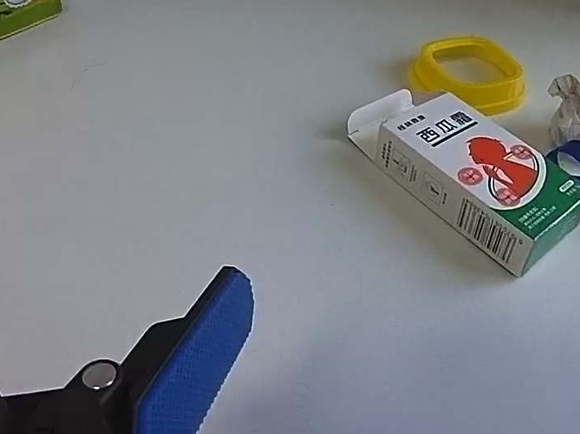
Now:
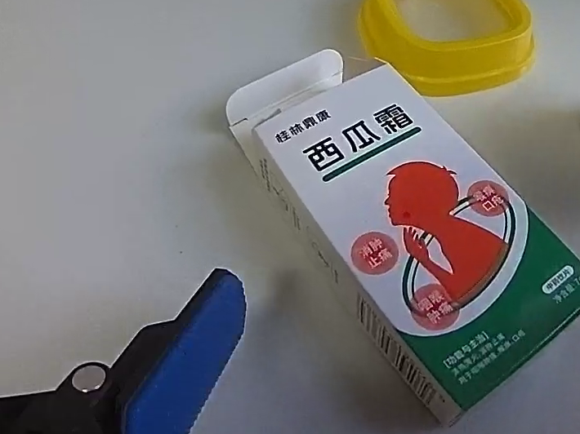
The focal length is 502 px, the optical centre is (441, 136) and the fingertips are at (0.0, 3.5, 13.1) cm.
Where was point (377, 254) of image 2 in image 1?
[472, 176]
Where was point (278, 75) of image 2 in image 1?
[377, 103]
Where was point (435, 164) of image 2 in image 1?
[489, 138]
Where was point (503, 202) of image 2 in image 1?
[530, 154]
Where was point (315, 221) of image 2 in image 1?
[434, 166]
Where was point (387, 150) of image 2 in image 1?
[462, 132]
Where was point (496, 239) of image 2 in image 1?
[531, 168]
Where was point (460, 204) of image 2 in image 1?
[508, 154]
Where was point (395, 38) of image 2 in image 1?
[443, 82]
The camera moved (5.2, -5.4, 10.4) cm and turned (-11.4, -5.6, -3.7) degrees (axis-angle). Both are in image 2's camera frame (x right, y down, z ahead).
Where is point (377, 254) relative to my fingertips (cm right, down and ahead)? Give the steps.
Match in image 1: (472, 176)
Lens distortion: small
Without the rotation = (472, 176) rotated by (11.4, 5.6, 3.7) degrees = (523, 79)
Parallax in y = 79 − 254 = -175 px
Pixels from centre = 79 − 136 = -57 px
Depth = (focal length × move down − pixels from centre × move ahead) / parallax = (502 × (-5.4) − (-57) × 10.4) / (-175) = (-2710.8 − (-592.8)) / (-175) = -2118 / (-175) = 12.1 cm
Right of the camera = (x − centre x) × depth / focal length = (377 − 441) × 12.1 / 502 = -1.5 cm
Down from the camera = (y − centre y) × depth / focal length = (254 − 136) × 12.1 / 502 = 2.8 cm
From the fingertips = (right, down, depth) − fingertips = (-1.5, 2.8, 12.1) − (0.0, 3.5, 13.1) = (-1.5, -0.7, -1.0) cm
Between the fingers? yes
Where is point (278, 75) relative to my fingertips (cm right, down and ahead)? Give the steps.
Match in image 1: (377, 103)
Lens distortion: small
Without the rotation = (377, 103) rotated by (11.4, 5.6, 3.7) degrees = (431, -2)
Parallax in x = 431 − 278 = 153 px
Pixels from centre = 431 − 441 = -10 px
Depth = (focal length × move right − pixels from centre × move ahead) / parallax = (502 × 5.2 − (-10) × 10.4) / 153 = (2610.4 − (-104)) / 153 = 2714.4 / 153 = 17.7 cm
Right of the camera ≈ -6.0 cm
Down from the camera ≈ -2.3 cm
From the fingertips = (right, down, depth) − fingertips = (-6.0, -2.3, 17.7) − (0.0, 3.5, 13.1) = (-6.0, -5.8, 4.6) cm
Between the fingers? no
